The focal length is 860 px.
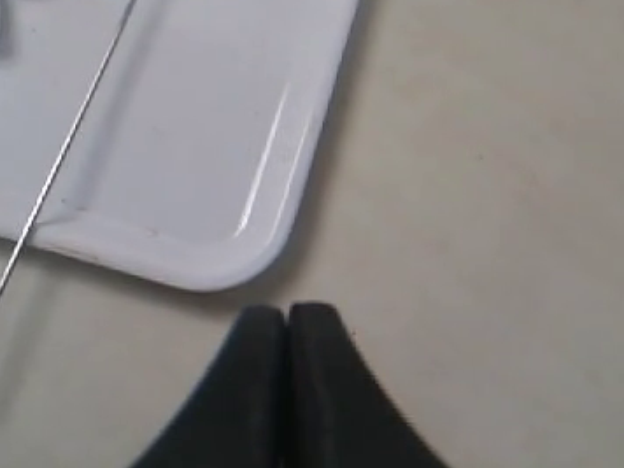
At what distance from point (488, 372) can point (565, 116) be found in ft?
0.363

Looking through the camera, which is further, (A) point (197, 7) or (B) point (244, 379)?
(A) point (197, 7)

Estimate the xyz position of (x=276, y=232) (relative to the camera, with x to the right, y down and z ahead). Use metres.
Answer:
(-0.013, -0.001, 0.312)

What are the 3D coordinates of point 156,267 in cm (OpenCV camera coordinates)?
(-5.4, 1.1, 30.2)

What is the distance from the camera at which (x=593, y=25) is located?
1.204 ft

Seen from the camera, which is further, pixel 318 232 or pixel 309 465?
pixel 318 232

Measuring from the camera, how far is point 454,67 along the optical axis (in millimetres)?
353

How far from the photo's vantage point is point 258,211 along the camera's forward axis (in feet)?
1.045

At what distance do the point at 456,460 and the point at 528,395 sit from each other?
0.114 feet

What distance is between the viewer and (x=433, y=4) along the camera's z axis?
36.2cm

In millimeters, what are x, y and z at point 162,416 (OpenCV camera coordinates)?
(-50, 60, 294)

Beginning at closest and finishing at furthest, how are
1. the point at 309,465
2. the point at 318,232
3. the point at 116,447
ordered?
the point at 309,465 → the point at 116,447 → the point at 318,232

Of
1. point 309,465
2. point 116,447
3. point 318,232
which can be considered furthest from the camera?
point 318,232

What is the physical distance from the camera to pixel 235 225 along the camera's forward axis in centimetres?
31.7

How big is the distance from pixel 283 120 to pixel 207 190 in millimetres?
41

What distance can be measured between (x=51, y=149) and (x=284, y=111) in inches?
3.52

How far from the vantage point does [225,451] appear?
0.270 feet

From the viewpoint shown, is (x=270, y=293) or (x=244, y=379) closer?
(x=244, y=379)

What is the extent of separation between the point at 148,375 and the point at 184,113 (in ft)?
0.327

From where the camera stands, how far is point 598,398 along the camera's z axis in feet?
1.027

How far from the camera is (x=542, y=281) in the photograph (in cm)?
32.5

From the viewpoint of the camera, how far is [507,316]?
319 millimetres
